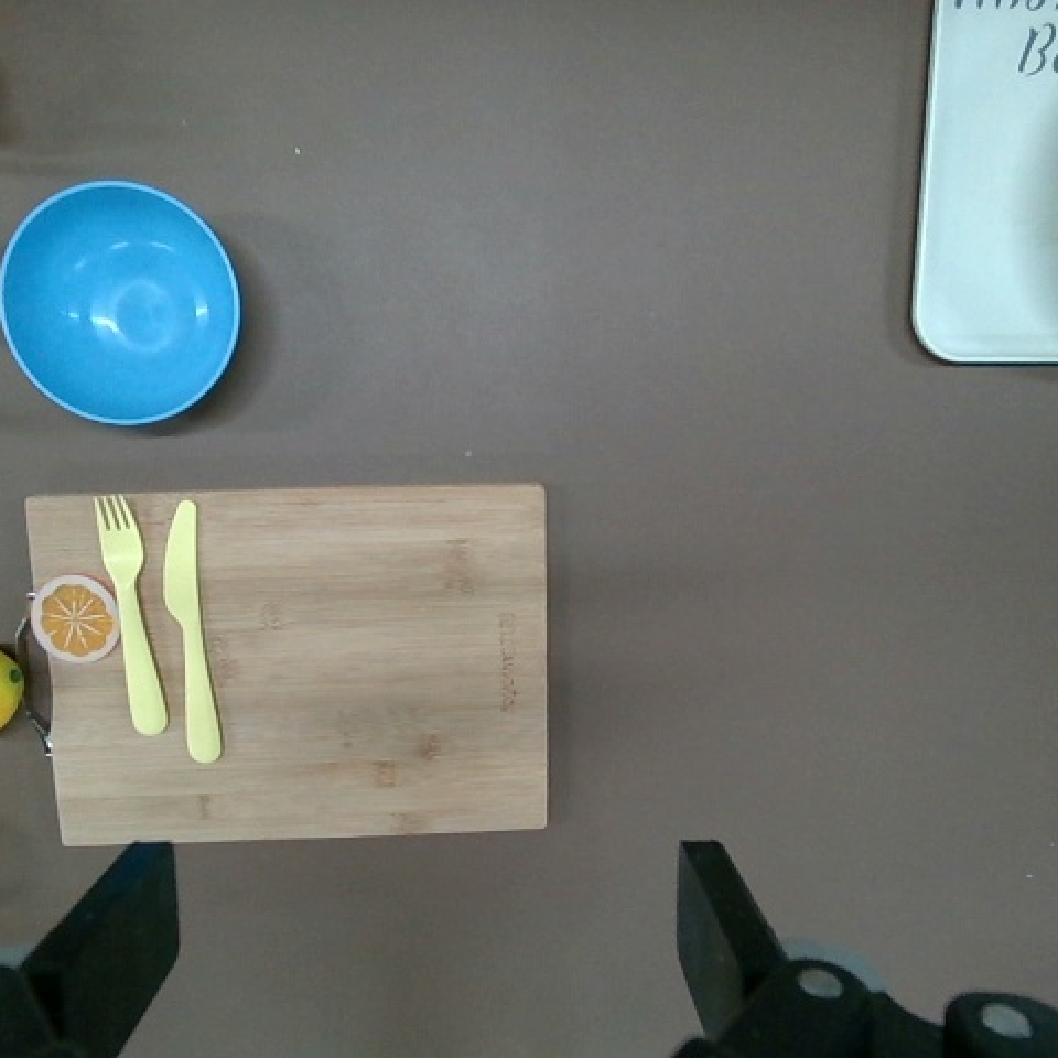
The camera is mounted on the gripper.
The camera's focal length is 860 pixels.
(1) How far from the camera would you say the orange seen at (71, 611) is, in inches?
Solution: 21.5 inches
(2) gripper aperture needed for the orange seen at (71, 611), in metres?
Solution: 0.055 metres
